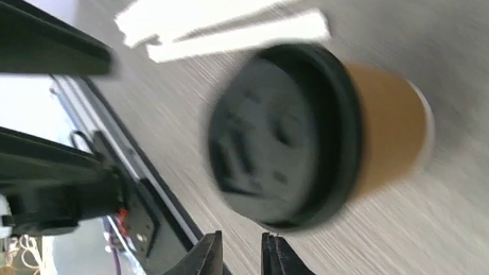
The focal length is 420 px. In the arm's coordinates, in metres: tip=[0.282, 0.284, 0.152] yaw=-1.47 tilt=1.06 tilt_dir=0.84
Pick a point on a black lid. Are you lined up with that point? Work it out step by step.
Black lid: pixel (284, 130)
Where the gripper would land if lowered vertically: (315, 226)
Error right in the picture: about -0.011 m
Error up in the picture: about 0.040 m
Picture right, in the arm's axes = (cos(yaw), sin(yaw)) = (cos(-1.47), sin(-1.47)) = (0.101, -0.995)
Picture up, in the arm's axes = (-sin(yaw), cos(yaw)) = (0.995, 0.101)
Move = error right * picture right + error up * picture up = -0.011 * (0.101, -0.995) + 0.040 * (0.995, 0.101) = (0.039, 0.015) m
Target = tip + move = (0.282, 0.284) + (0.039, 0.015) = (0.321, 0.299) m
Distance to move = sqrt(0.039^2 + 0.015^2) = 0.042 m
Lined up (within 0.02 m)? 0.042 >= 0.02, so no
